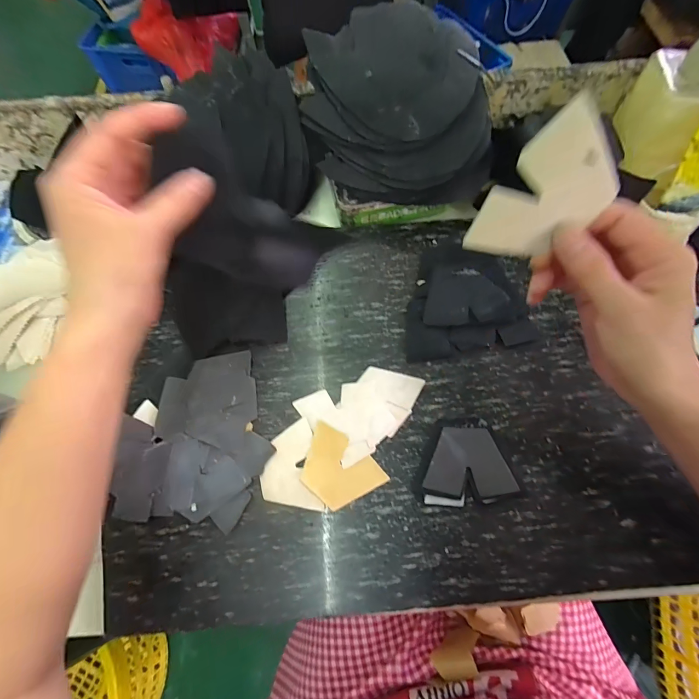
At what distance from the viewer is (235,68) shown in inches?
14.15

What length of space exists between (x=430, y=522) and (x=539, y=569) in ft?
0.31

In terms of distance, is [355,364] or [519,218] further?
[355,364]

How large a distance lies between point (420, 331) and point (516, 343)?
0.10m

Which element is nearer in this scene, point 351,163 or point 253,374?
point 253,374

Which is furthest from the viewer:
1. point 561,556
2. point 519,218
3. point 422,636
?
point 422,636

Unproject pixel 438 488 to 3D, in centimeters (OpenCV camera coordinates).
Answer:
(7.8, 12.2, 29.6)

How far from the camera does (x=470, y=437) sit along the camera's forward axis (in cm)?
31.5

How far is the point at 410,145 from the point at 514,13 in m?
1.20

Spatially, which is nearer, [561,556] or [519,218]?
[519,218]

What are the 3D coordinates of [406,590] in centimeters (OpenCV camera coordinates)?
(4.7, 19.8, 27.7)

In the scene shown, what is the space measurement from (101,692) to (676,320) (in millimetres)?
981

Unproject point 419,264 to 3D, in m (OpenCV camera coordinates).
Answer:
(0.082, -0.100, 0.395)

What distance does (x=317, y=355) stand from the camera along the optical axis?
1.180ft

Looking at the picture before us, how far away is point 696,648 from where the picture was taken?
56.1cm

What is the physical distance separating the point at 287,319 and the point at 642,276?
0.981 feet

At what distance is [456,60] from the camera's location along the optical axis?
354 mm

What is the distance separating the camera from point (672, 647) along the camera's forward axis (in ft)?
2.00

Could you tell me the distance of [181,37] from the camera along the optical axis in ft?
4.06

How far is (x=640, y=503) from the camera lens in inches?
11.63

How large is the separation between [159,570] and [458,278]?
1.306 feet

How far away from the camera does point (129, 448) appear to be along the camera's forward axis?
0.31 meters

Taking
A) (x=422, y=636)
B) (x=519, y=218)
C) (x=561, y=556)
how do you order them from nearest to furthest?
(x=519, y=218), (x=561, y=556), (x=422, y=636)
